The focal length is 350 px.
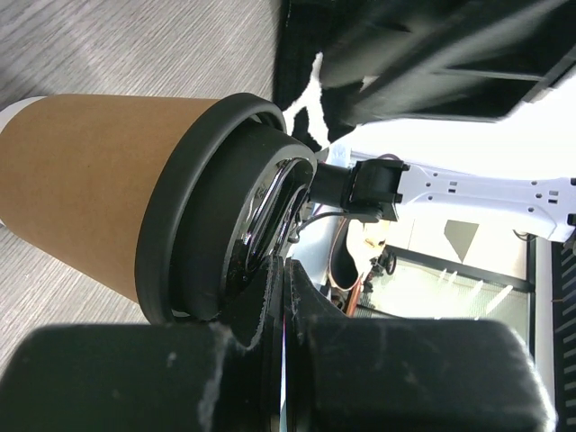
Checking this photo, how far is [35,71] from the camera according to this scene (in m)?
0.141

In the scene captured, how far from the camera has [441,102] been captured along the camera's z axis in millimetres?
154

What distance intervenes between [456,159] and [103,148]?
75.9 centimetres

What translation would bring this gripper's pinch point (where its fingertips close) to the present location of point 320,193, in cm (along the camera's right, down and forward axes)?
(5.1, -5.5, 38.0)

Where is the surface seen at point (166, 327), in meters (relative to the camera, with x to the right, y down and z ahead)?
(-0.012, 0.011, 0.034)

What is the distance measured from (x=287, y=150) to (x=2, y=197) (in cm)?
10.0

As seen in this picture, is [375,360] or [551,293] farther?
[551,293]

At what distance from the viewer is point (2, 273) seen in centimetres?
14.8

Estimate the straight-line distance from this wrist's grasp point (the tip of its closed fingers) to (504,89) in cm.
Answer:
12.3

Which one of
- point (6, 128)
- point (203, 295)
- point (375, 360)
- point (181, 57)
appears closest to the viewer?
point (375, 360)

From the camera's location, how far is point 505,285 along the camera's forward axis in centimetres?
411.7

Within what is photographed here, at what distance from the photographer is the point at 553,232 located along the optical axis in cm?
39.5

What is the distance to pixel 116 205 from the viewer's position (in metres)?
0.099

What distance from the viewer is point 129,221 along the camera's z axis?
9.6 centimetres

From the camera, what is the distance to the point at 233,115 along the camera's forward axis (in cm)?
10.6

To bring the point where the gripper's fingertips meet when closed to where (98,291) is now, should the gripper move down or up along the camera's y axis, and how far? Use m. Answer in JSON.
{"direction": "down", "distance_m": 0.024}

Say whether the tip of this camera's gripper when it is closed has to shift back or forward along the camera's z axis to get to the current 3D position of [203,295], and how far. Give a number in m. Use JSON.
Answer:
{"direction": "back", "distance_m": 0.049}

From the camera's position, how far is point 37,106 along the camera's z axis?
0.131 metres

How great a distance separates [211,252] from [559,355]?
4.833m

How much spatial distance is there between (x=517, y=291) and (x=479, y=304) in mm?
463

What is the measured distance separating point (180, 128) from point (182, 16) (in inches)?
5.88

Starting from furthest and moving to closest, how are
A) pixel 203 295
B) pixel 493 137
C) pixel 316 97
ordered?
1. pixel 493 137
2. pixel 316 97
3. pixel 203 295

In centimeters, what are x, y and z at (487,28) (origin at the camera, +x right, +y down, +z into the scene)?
(6.6, -6.3, 11.6)

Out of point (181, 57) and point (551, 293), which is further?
point (551, 293)

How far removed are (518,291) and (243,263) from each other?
4.865 m

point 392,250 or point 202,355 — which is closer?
point 202,355

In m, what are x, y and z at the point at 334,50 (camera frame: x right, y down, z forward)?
(0.018, -0.067, 0.141)
